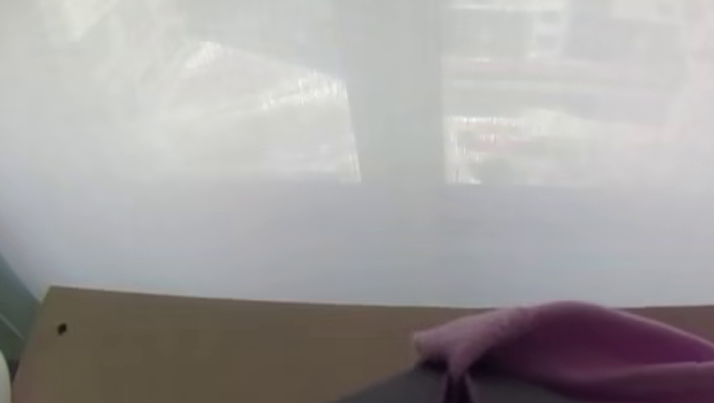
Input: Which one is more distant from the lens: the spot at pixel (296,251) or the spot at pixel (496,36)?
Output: the spot at pixel (296,251)
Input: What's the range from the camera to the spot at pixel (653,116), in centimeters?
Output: 41.4 centimeters
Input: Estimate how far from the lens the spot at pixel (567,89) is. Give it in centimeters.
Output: 41.2 centimeters
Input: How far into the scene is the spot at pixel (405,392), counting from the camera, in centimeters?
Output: 8.0 centimeters
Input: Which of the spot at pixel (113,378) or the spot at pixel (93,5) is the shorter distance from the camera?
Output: the spot at pixel (113,378)
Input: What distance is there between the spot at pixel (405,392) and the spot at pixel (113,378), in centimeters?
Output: 21.7 centimeters
